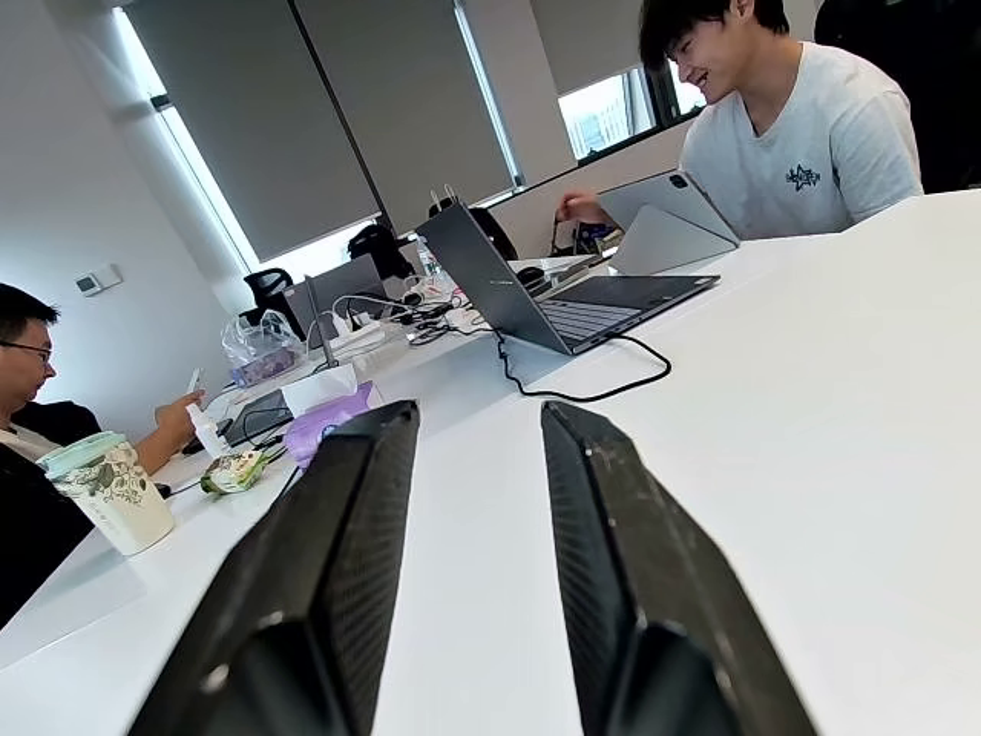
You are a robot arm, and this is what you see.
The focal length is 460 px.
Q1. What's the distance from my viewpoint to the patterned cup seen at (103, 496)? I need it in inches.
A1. 20.9in

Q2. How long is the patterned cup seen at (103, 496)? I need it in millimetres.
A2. 151mm

